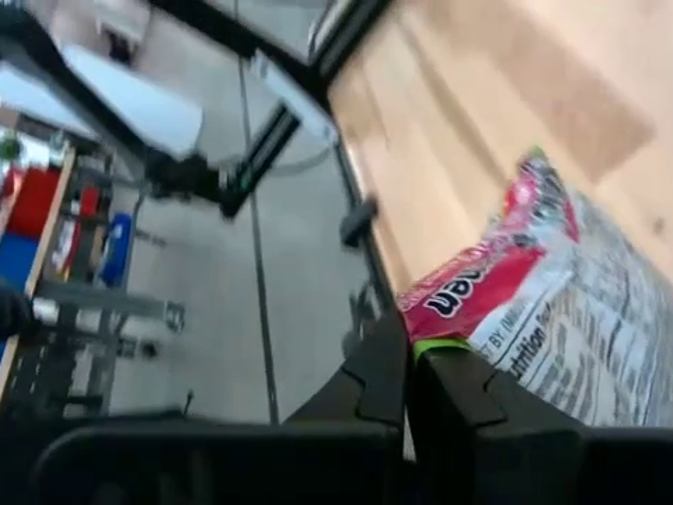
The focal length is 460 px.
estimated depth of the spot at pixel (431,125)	44 cm
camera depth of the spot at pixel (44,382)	298 cm
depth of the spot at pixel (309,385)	194 cm
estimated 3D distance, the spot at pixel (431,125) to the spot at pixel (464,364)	40 cm
